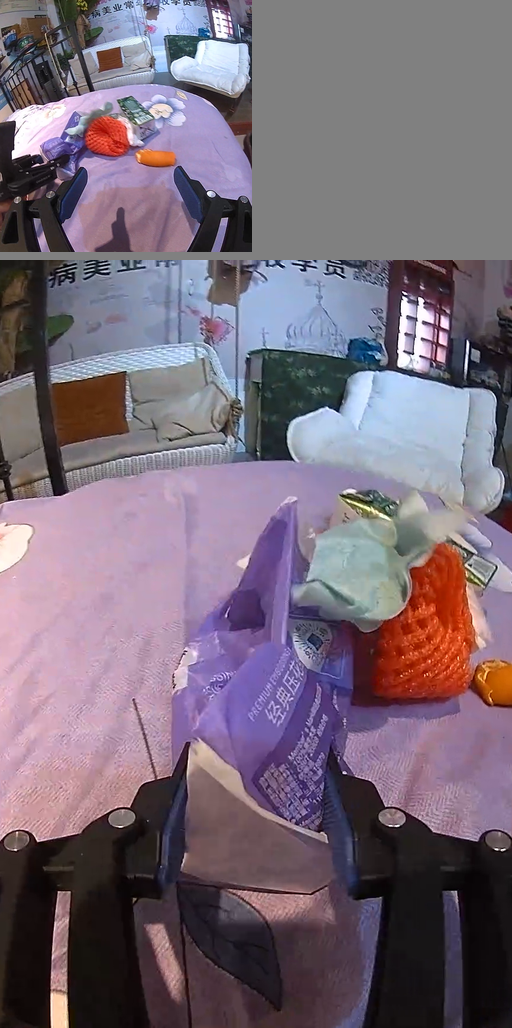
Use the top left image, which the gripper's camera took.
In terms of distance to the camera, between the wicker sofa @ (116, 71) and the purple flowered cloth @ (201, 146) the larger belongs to the wicker sofa.
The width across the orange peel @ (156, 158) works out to 0.029 meters.
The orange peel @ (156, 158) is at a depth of 0.220 meters.
